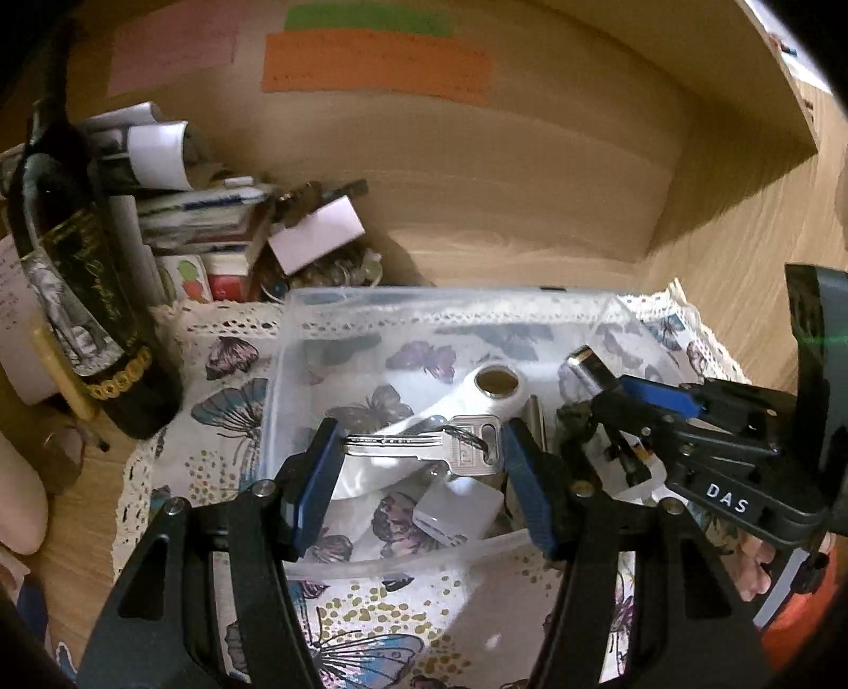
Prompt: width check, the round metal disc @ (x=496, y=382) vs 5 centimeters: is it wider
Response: No

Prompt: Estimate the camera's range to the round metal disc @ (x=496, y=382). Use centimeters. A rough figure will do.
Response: 20 centimeters

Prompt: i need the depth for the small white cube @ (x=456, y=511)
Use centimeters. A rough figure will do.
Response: 14 centimeters

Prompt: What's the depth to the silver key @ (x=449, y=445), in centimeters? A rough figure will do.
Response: 12 centimeters

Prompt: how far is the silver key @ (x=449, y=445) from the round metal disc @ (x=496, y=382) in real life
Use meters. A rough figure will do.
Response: 0.09 meters

